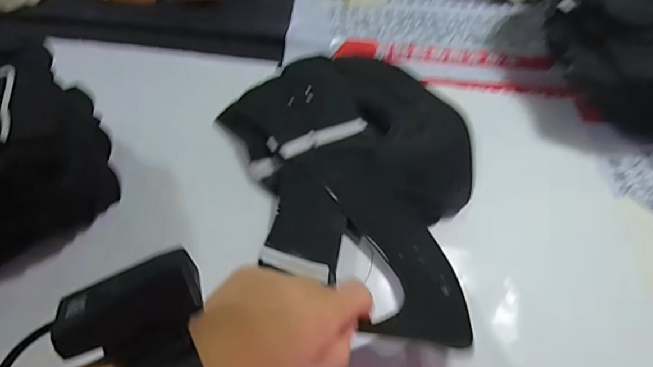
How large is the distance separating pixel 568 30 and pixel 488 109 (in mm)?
127

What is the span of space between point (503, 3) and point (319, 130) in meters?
0.472

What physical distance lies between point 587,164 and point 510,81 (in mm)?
162

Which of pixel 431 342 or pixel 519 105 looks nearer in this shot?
pixel 431 342

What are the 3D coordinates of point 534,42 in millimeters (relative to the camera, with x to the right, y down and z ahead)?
(333, -227, 673)

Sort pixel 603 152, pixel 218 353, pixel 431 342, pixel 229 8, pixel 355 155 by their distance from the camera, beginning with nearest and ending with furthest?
1. pixel 218 353
2. pixel 431 342
3. pixel 355 155
4. pixel 603 152
5. pixel 229 8

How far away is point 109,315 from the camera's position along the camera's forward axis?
0.201 m

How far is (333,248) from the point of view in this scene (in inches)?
15.63

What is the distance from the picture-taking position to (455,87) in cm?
58.1

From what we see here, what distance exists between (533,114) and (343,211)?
0.320 meters

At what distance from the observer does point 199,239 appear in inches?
16.63

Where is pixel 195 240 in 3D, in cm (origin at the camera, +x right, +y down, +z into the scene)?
(-13.3, 5.7, 42.1)

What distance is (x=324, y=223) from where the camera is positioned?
410mm

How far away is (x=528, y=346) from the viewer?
0.385 m

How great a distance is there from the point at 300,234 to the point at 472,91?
0.344 m

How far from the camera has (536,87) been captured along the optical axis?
0.600 meters

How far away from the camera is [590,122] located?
55.3 cm

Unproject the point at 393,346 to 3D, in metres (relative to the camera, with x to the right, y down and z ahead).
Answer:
(0.057, 0.140, 0.363)

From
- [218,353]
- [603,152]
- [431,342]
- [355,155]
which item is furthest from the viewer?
[603,152]

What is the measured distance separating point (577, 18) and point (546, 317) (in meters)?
0.342

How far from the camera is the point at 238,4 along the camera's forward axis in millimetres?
721

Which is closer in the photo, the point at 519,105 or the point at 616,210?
the point at 616,210

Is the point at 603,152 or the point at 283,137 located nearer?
the point at 283,137
